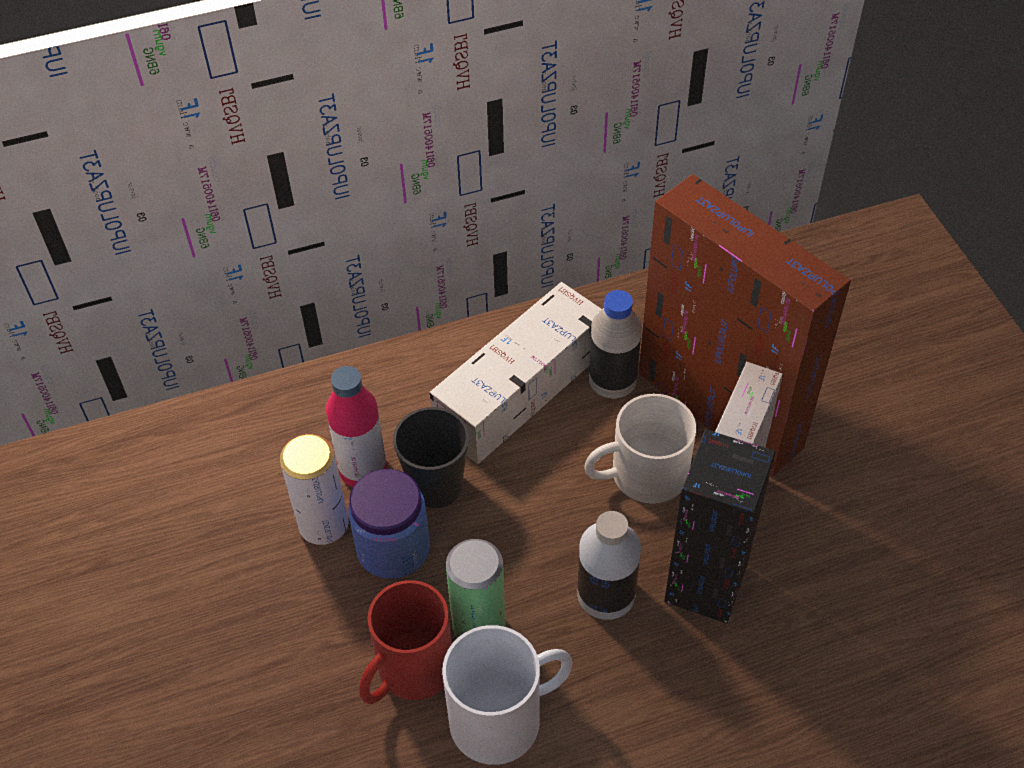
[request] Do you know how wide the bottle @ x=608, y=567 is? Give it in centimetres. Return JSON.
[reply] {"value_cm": 6}
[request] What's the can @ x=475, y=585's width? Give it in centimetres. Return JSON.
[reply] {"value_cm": 5}
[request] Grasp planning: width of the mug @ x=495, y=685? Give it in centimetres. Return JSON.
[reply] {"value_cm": 10}
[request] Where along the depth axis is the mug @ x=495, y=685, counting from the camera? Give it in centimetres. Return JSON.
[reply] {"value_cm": 130}
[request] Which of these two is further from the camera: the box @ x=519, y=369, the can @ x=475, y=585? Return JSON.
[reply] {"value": "box"}
